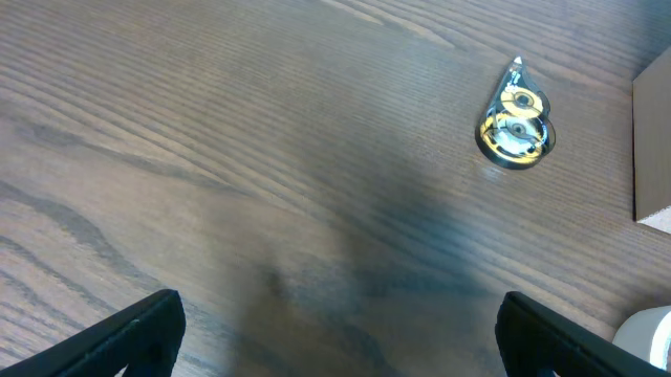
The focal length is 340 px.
1. Is the camera closer to the point at <90, 168> than to the point at <228, 45>? Format: JSON
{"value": true}
2. Compute the depth of the point at <174, 95> in camera coordinates. Use millimetres. Format: JSON
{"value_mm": 230}
3. Depth of the point at <155, 224> from the viewer (millimetres)? Format: JSON
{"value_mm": 187}
4. Give the depth of the point at <101, 82> relative to the camera. Use millimetres. Format: JSON
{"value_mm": 232}
5. how far away is the point at <594, 291> from the camera in this shot
Use millimetres. Format: JSON
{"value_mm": 185}
6. Does the point at <220, 59> sit beyond the 480 mm mark from the camera? Format: JSON
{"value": false}
